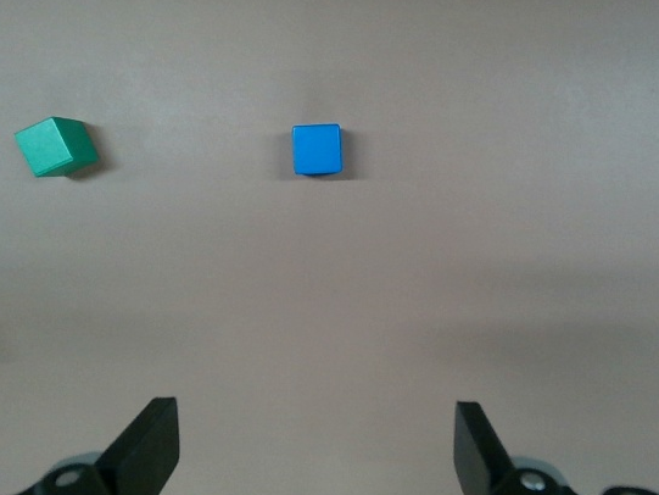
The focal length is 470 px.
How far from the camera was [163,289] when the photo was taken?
1.899 ft

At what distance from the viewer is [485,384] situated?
568 millimetres

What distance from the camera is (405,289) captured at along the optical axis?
1.823ft

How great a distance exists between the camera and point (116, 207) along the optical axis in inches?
22.28

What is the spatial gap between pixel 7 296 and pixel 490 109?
61.9cm

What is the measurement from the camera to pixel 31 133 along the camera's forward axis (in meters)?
0.51

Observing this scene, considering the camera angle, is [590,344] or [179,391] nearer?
[590,344]

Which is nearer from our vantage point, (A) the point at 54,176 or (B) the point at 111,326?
(A) the point at 54,176

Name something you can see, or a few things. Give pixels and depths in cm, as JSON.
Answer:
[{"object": "green cube", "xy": [57, 146], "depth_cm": 50.8}, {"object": "blue cube", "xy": [318, 148], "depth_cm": 47.1}]

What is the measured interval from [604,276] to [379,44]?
37.1cm

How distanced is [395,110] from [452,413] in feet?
1.22

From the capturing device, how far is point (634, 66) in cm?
49.3

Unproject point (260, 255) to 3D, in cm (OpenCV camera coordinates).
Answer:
(-8.1, 0.9, 56.2)

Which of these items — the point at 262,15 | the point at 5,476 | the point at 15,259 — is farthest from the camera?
the point at 5,476

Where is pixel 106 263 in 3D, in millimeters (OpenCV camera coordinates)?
(-268, 20, 579)

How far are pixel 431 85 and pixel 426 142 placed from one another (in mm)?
61

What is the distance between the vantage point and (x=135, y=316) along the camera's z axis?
58.8 cm

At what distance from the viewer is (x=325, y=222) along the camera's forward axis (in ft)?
1.80
